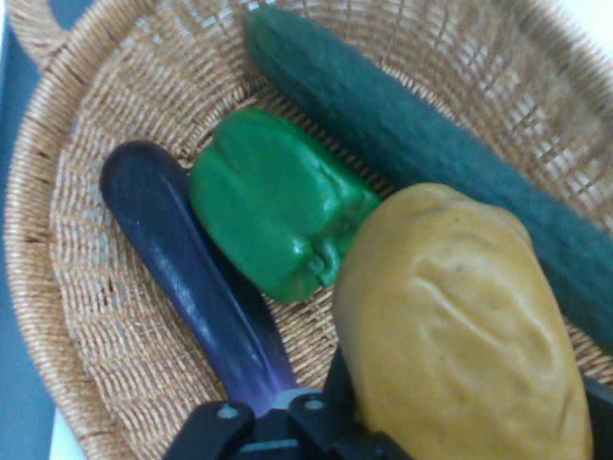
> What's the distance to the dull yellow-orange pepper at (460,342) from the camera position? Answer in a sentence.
I'd say 128 millimeters.
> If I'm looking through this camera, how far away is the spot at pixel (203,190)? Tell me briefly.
Estimated at 324 millimeters.
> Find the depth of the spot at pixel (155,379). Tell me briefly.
Roughly 346 millimeters from the viewpoint.
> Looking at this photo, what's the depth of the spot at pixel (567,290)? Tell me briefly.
274 millimeters from the camera.
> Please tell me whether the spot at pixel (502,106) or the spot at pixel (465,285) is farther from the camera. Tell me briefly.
Probably the spot at pixel (502,106).
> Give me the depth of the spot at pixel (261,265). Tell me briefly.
Roughly 310 millimeters from the viewpoint.
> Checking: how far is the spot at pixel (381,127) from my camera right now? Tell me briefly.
Looks like 312 millimeters.
